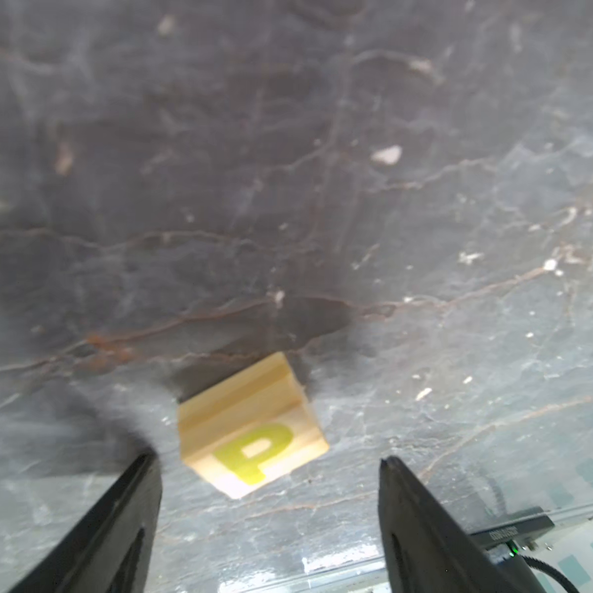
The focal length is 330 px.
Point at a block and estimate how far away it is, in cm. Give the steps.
Pixel: (249, 431)
Endpoints: (185, 464), (307, 399)
Span in the image = √((307 - 185)² + (464 - 399)²) = 138 px
True span ≈ 3.1 cm
Depth = focal length × true span / span in the image = 330 × 3.1 / 138 = 7.4 cm
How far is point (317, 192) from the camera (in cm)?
6.2
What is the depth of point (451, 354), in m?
0.109
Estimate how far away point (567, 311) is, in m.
0.114
